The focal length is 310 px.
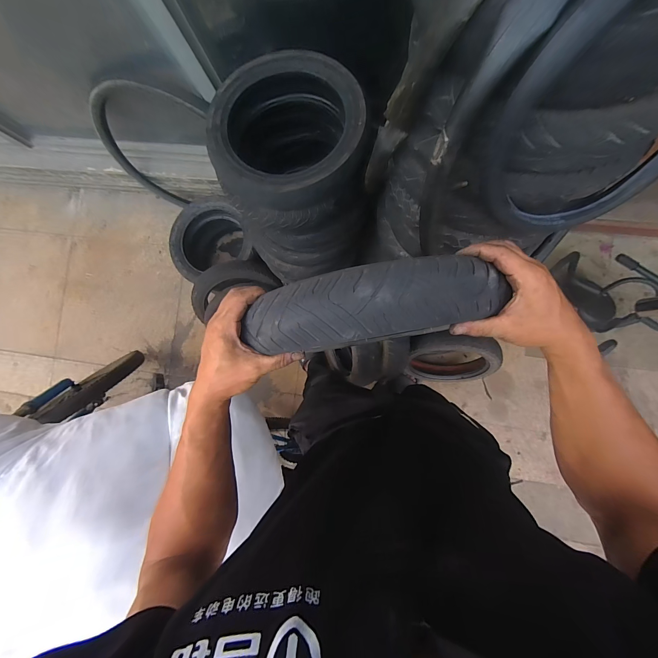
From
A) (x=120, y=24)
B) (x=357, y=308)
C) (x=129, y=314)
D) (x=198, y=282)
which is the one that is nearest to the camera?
(x=357, y=308)

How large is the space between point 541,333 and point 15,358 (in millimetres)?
2007

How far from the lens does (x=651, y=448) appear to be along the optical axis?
29.5 cm

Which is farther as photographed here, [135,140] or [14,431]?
[135,140]

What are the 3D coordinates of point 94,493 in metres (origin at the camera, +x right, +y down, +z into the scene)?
(-0.427, 0.300, 0.564)

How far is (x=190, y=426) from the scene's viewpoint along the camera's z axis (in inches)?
12.82

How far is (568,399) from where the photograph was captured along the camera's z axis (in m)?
0.32

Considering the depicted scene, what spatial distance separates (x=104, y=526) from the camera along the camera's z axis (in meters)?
0.55

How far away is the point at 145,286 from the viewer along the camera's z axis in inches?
54.92

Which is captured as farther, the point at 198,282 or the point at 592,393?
the point at 198,282

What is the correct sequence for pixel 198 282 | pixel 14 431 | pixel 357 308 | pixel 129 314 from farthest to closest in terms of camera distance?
pixel 129 314 → pixel 198 282 → pixel 14 431 → pixel 357 308

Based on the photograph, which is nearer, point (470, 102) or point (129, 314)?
point (470, 102)

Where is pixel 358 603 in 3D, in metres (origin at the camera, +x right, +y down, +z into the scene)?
(0.017, 0.156, 0.176)

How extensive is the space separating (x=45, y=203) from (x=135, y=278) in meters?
0.68

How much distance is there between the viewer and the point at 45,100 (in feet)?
3.52

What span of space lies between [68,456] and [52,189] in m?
1.46

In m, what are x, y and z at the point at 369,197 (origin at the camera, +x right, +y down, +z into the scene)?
(0.102, -0.331, 0.782)

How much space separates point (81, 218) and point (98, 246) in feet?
0.59

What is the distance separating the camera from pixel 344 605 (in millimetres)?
174

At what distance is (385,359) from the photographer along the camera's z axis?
997mm

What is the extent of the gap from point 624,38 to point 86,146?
5.500 ft

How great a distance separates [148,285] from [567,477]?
154.3 cm

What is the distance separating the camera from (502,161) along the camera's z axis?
1.243 feet
